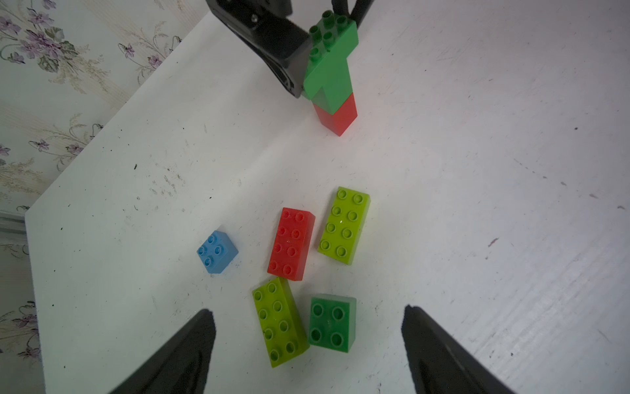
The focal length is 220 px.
Input: In the camera view, does sliding the blue square near (217,251) away from the dark green square near (332,322) mean moving it left or right?
Output: left
Input: In a left-right mirrored copy of the photo, which side of the dark green square near (332,322) is the blue square near (217,251) on, right or left?
Output: right
